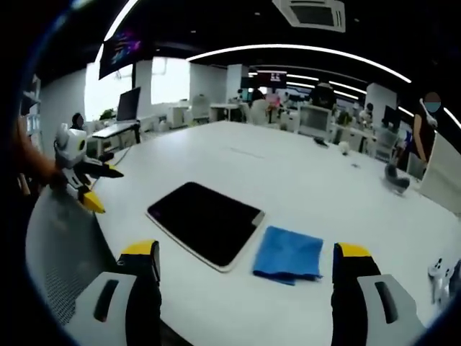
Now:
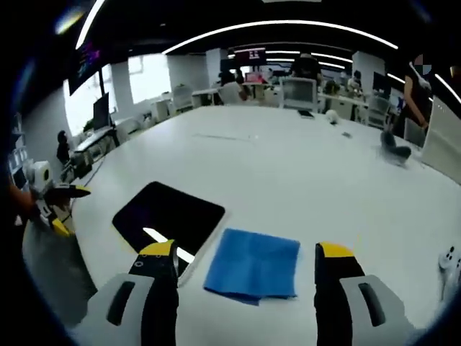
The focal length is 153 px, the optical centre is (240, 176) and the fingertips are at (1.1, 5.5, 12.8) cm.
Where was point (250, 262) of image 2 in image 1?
[288, 251]
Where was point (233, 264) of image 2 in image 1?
[275, 252]
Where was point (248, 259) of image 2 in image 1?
[286, 249]
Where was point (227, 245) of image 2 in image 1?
[270, 238]
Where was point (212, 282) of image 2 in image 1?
[260, 263]
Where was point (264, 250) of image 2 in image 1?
[298, 244]
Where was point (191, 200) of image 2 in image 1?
[232, 202]
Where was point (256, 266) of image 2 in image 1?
[292, 254]
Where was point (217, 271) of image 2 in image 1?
[263, 256]
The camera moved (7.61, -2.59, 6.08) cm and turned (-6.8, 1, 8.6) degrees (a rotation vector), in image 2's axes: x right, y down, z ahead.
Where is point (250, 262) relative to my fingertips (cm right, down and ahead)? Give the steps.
Same point in image 1: (288, 251)
Lens distortion: too large to triangulate
Depth by eye ≈ 16.8 cm
Right of the camera ≈ 1.2 cm
Down from the camera ≈ 10.6 cm
From the fingertips = (right, down, depth) - fingertips = (1.2, 10.6, 16.8) - (1.1, 5.5, 12.8) = (0.1, 5.1, 4.0) cm
Would the fingertips close on that exact spot? no
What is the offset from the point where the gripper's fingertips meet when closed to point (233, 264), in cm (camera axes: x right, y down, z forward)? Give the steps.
Same point in image 1: (275, 252)
Lens distortion: too large to triangulate
Depth by eye ≈ 16.8 cm
Right of the camera ≈ -0.9 cm
Down from the camera ≈ 10.9 cm
From the fingertips = (right, down, depth) - fingertips = (-0.9, 10.9, 16.8) - (1.1, 5.5, 12.8) = (-2.0, 5.4, 4.0) cm
Would the fingertips close on that exact spot? no
